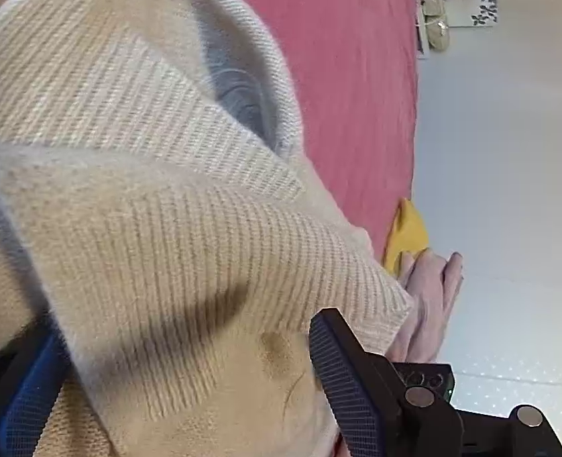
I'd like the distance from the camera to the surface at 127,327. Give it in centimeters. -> The surface at 127,327 sits about 10.4 centimeters away.
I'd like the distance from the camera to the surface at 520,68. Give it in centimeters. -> The surface at 520,68 sits about 162.3 centimeters away.
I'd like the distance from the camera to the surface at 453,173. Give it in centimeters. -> The surface at 453,173 sits about 165.1 centimeters away.
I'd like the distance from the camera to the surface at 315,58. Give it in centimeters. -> The surface at 315,58 sits about 27.6 centimeters away.
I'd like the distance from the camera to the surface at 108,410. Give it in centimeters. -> The surface at 108,410 sits about 11.1 centimeters away.
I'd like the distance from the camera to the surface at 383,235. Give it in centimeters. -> The surface at 383,235 sits about 58.8 centimeters away.
